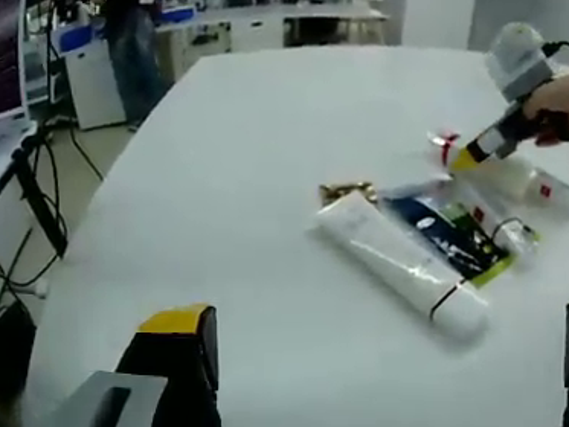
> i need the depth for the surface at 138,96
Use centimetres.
218.1
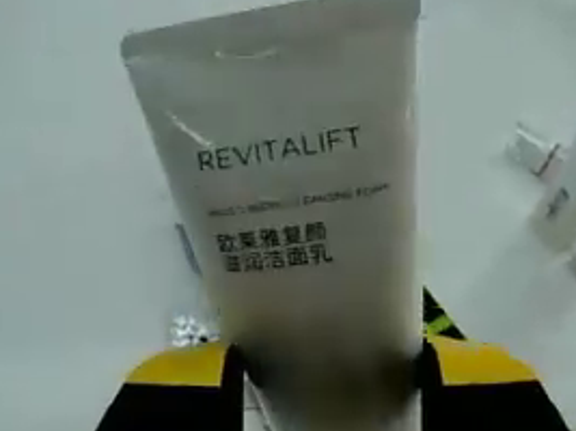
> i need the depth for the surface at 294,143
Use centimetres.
8.4
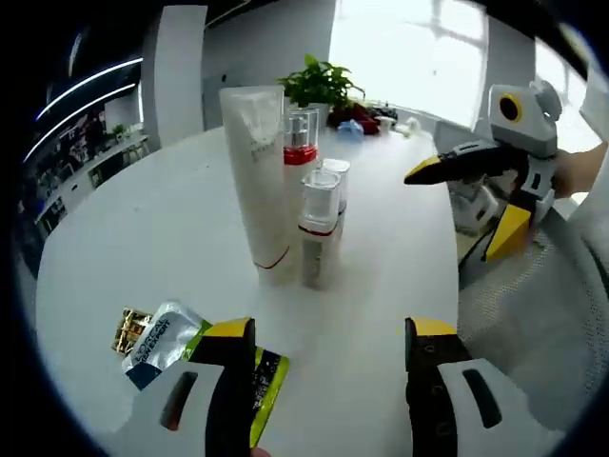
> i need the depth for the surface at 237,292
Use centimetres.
19.8
